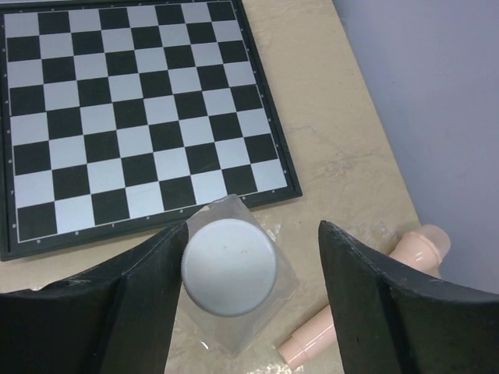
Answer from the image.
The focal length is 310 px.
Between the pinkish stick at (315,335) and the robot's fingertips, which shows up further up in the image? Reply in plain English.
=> In the image, the robot's fingertips appear further up.
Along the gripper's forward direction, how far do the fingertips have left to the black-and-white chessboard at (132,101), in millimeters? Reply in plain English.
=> The approach-axis offset between the TCP and the black-and-white chessboard at (132,101) is 231 millimeters.
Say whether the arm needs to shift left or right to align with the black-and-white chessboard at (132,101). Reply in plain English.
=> The side of the gripper that the black-and-white chessboard at (132,101) is on is the left.
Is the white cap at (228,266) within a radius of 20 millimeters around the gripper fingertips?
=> No
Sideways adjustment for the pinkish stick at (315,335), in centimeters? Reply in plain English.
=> I need to move sideways to line up with the pinkish stick at (315,335), and the move is 6.2 centimeters to the right.
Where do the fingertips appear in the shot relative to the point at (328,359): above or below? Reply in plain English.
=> The fingertips appear above the point at (328,359) in the shot.
